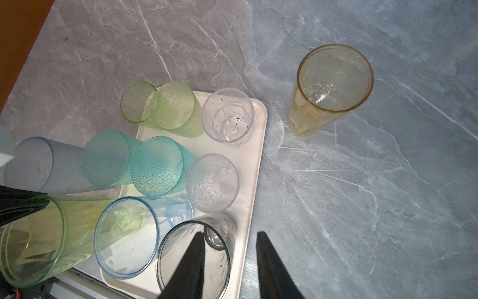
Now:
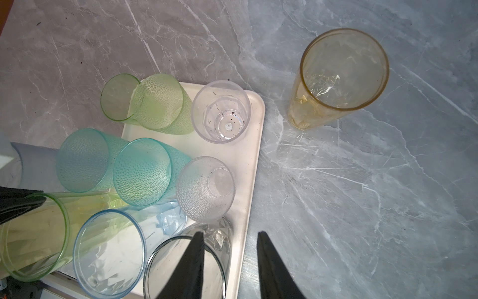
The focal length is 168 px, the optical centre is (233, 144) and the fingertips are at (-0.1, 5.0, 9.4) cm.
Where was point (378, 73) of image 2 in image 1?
[365, 82]
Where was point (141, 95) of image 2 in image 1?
[157, 100]
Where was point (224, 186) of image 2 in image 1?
[228, 185]
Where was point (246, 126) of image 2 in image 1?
[249, 130]
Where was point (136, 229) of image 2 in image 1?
[151, 214]
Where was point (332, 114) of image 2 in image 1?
[326, 117]
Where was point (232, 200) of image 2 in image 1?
[235, 197]
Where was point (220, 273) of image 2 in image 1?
[225, 263]
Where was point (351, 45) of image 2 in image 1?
[341, 58]
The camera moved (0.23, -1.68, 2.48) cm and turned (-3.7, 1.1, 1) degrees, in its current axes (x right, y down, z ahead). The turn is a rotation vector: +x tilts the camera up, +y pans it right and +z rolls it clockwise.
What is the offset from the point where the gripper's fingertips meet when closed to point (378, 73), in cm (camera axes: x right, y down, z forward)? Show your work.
Same point in image 1: (365, 82)
Lens distortion: small
Without the rotation = (365, 82) rotated by (3.7, -1.1, -1) degrees = (362, 68)
Disparity in x = 362 - 378 = -16 px
Pixels from centre = 362 - 233 = 129 px
Depth = (focal length * move right - pixels from centre * move ahead) / disparity = (168 * 0.23 - 129 * 2.48) / (-16) = (38.64 - 319.92) / (-16) = -281.28 / (-16) = 17.6 cm
Right of the camera ~ 15.3 cm
Down from the camera ~ -7.0 cm
From the fingertips = (right, down, depth) - fingertips = (15.3, -7.0, 17.6) - (-0.1, 5.0, 9.4) = (15.4, -12.0, 8.2) cm
Between the fingers? no
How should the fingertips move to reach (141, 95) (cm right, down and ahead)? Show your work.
Same point in image 1: (157, 100)
Lens distortion: small, but non-square pixels can throw off triangulation
Depth ~ 23.9 cm
Right of the camera ~ -13.0 cm
Down from the camera ~ -6.6 cm
From the fingertips = (right, down, depth) - fingertips = (-13.0, -6.6, 23.9) - (-0.1, 5.0, 9.4) = (-12.9, -11.6, 14.5) cm
Between the fingers? no
